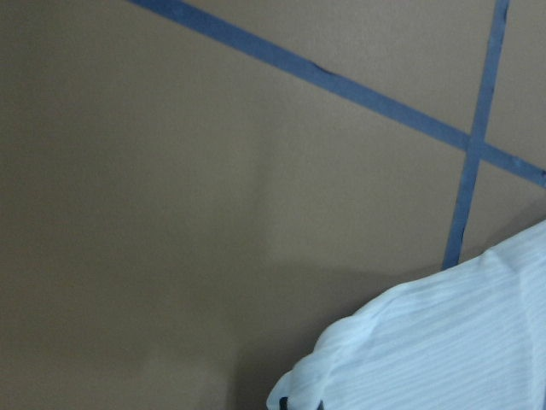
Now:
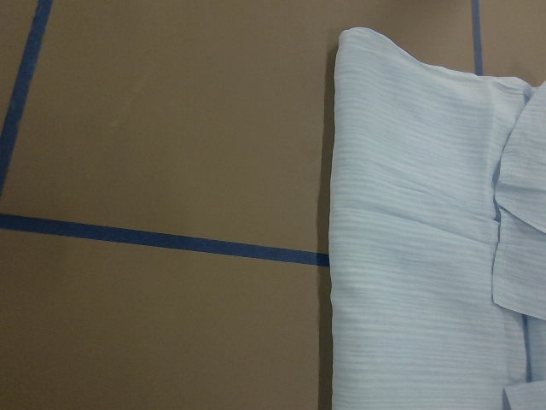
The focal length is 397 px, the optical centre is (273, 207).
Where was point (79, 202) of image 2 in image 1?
out of view
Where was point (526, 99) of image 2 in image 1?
out of view
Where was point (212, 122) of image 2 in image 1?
out of view
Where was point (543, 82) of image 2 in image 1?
out of view
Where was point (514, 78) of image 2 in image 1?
out of view
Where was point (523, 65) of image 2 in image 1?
out of view
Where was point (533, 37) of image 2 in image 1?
out of view
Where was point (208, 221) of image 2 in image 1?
out of view
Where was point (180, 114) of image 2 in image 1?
out of view
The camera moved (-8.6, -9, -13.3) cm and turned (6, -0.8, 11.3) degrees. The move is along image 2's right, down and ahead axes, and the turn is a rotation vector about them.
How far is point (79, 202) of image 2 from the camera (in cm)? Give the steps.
In image 1: out of view, so can't triangulate
Depth by eye ≈ 27.3 cm
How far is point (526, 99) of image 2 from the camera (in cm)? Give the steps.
In image 1: out of view, so can't triangulate
Depth by eye ≈ 40.9 cm
